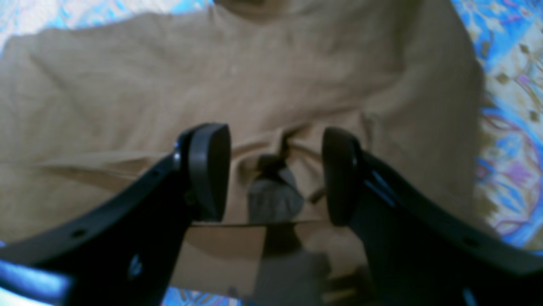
Input: What is the distance between the surface at (503, 139) and the shirt seen at (254, 85), measured point to point? [cm] Number only.
Output: 18.3
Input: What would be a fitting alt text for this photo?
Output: A black robot gripper reaches over a rumpled brown cloth lying on a colourful patterned surface.
Input: Camera distance of the surface at (213, 13)? [cm] Number only.
Output: 23.7
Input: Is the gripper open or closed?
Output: The gripper is open, with a gap between its two fingers.
Input: the depth at the shirt seen at (254, 85)? [cm] Number only.
Output: 20.4
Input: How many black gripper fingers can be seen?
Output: There are two black gripper fingers.
